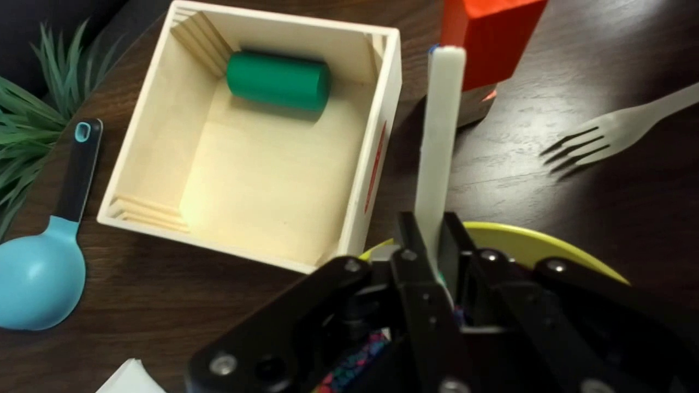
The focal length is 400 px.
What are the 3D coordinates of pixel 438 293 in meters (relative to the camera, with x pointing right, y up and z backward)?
(0.022, -0.024, -0.101)

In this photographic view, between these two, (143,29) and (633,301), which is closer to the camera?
(633,301)

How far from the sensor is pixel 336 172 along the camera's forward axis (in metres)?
0.257

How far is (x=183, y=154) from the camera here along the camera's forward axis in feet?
0.854

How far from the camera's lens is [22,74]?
0.875 meters

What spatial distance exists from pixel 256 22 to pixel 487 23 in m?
0.130

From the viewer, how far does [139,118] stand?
21.7 cm

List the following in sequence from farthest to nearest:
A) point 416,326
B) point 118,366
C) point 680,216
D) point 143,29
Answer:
point 143,29
point 118,366
point 680,216
point 416,326

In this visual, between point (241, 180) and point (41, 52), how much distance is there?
796mm

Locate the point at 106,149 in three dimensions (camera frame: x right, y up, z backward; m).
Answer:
(-0.174, 0.034, -0.284)

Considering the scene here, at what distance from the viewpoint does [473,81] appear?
185 millimetres

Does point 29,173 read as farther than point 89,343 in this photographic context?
Yes

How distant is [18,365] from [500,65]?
1.118 ft

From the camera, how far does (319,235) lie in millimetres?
251

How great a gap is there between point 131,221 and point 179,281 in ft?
0.219

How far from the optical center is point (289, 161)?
26.3 cm

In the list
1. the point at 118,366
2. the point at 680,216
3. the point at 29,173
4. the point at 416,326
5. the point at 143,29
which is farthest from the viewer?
the point at 143,29

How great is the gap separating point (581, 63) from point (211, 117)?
0.798ft

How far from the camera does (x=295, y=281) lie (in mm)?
250

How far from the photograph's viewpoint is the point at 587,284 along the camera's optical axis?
112 mm

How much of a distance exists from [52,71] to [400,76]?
2.751ft

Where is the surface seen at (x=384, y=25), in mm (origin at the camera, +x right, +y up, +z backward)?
(22, 117, -273)
